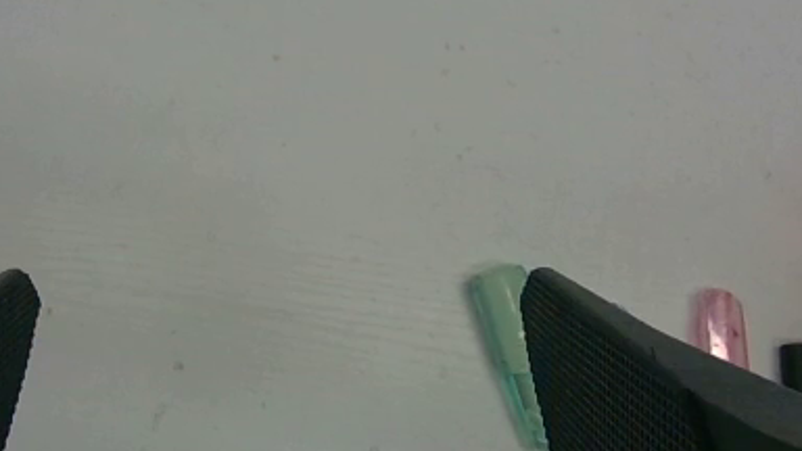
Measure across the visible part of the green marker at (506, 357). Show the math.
Real size ≈ 7.2 cm
Edge pixels: (495, 268), (516, 430)
Size in the image = √((516 − 495)² + (430 − 268)²) = 163 px
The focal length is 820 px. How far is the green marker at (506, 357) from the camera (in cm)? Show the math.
Depth = focal length × real size / size in the image = 820 × 7.2 / 163 = 36.2 cm
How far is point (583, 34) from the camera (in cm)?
42.4
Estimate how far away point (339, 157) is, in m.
0.39
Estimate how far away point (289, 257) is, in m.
0.38
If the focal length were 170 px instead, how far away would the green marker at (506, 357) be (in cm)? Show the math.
Depth = focal length × real size / size in the image = 170 × 7.2 / 163 = 7.5 cm
